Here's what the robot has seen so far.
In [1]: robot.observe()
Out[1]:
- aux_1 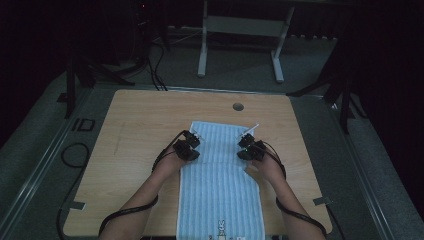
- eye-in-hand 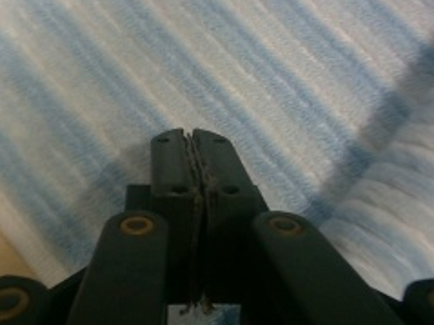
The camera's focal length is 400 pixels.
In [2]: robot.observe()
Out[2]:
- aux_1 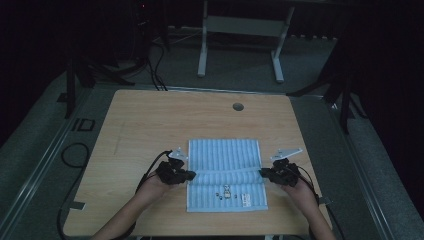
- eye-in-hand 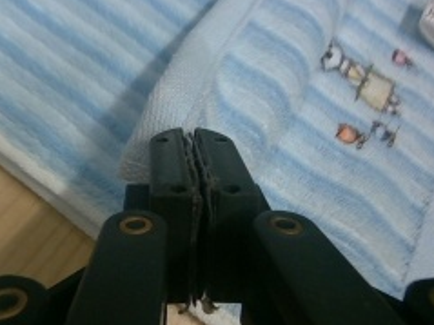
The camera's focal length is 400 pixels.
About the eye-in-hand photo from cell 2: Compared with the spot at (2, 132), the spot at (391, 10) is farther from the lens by 10.3 centimeters.
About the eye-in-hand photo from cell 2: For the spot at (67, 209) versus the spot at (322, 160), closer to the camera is the spot at (67, 209).
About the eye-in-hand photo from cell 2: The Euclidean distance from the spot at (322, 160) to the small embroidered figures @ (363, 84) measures 5.1 centimeters.
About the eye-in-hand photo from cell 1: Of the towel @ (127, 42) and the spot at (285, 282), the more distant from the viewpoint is the towel @ (127, 42).
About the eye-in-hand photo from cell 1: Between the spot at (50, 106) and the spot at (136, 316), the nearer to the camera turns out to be the spot at (136, 316).
